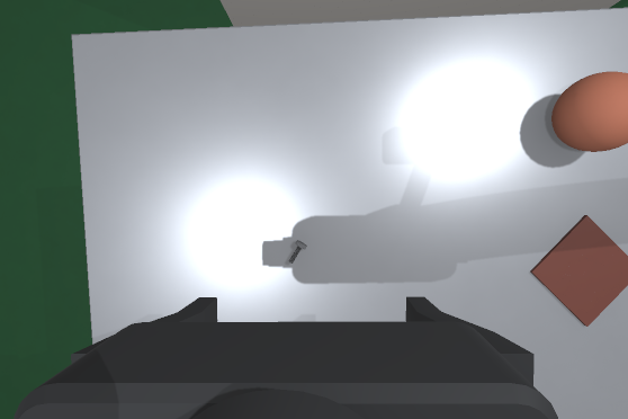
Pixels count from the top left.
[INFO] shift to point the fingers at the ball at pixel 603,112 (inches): right 7.6 and up 4.5
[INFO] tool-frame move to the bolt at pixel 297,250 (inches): left 0.6, up 0.5 and forward 3.4
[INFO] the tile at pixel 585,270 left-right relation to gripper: right
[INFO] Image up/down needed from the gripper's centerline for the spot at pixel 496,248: up
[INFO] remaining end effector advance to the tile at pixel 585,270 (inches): 3.7
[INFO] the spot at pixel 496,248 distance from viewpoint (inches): 10.2
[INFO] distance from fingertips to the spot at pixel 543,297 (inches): 8.4
